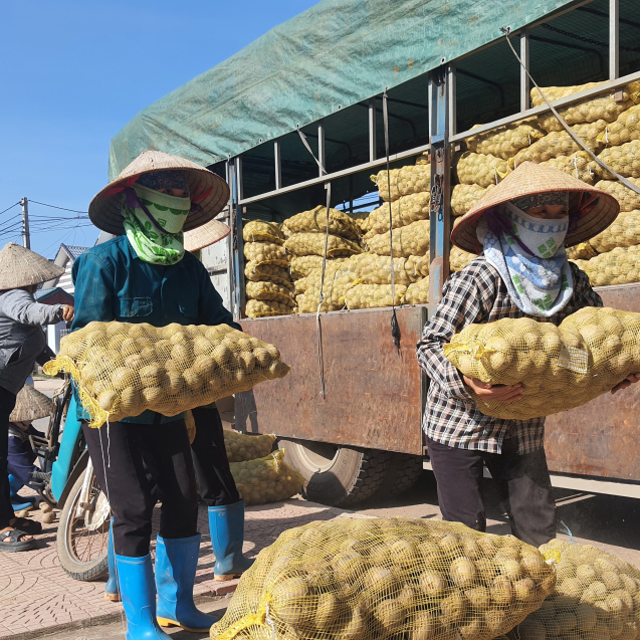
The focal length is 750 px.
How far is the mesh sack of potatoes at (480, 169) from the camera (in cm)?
498.8
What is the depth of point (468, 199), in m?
5.07
